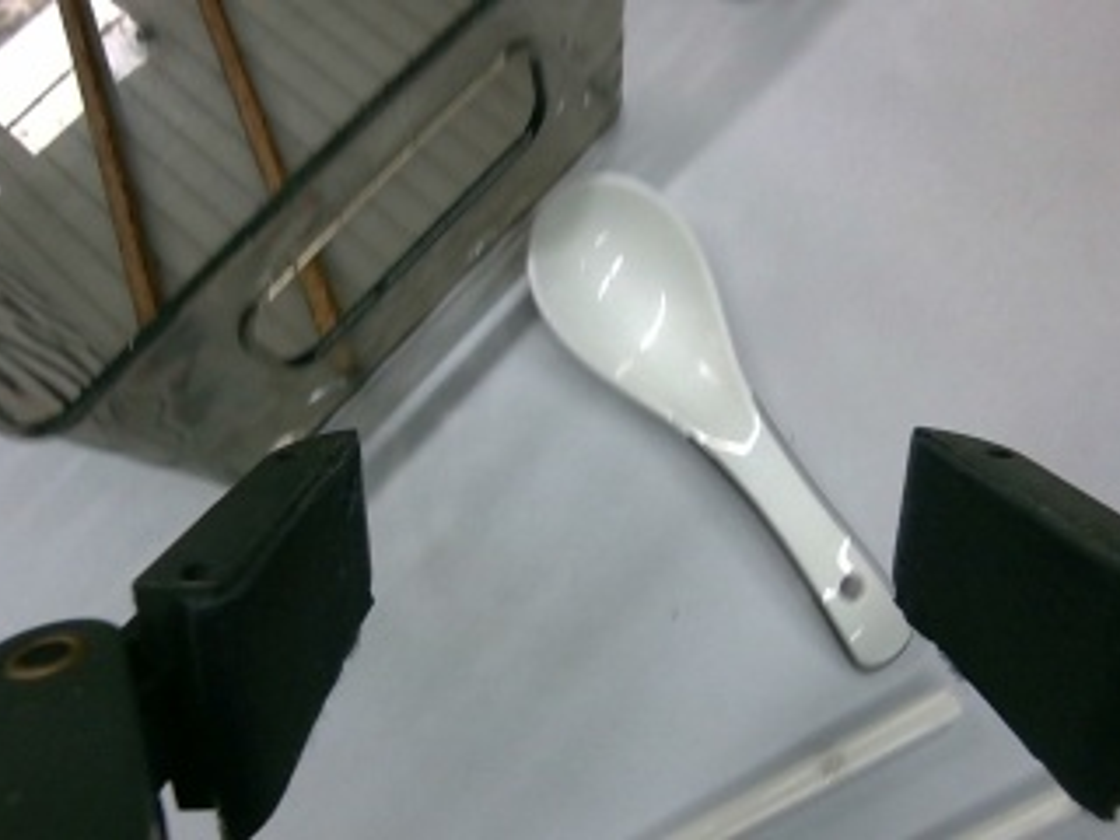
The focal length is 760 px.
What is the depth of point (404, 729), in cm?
18.1
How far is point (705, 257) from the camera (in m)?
0.205
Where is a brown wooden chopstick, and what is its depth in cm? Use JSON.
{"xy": [85, 61], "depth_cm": 22.7}
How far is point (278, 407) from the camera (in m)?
0.172
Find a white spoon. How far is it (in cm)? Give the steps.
Pixel: (617, 267)
Edge pixels: (556, 193), (898, 649)
Size in the image = sqrt((898 - 556)^2 + (649 - 193)^2) = 570 px
Real size ≈ 13.7 cm
Distance = focal length * real size / size in the image = 760 * 13.7 / 570 = 18.3 cm
